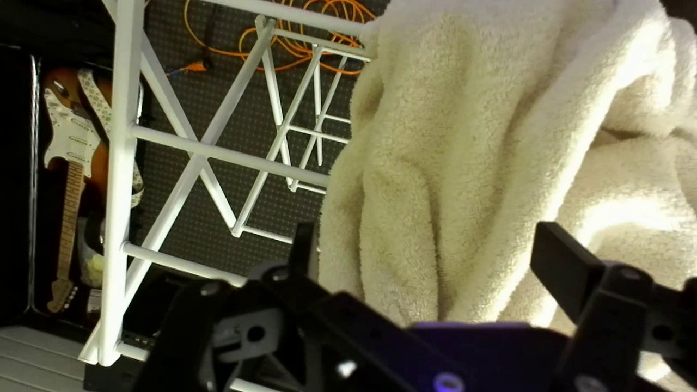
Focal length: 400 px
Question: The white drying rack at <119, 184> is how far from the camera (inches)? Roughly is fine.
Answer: The white drying rack at <119, 184> sits about 13 inches away.

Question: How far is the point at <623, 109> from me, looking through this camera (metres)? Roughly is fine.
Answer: It's about 0.26 metres away.

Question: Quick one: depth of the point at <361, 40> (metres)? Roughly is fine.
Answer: Roughly 0.28 metres.

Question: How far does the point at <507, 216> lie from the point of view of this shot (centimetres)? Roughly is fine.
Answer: I'd say 22 centimetres.

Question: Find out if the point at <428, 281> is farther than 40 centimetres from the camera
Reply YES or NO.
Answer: NO

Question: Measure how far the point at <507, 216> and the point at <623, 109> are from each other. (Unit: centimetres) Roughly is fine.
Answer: That's roughly 12 centimetres.

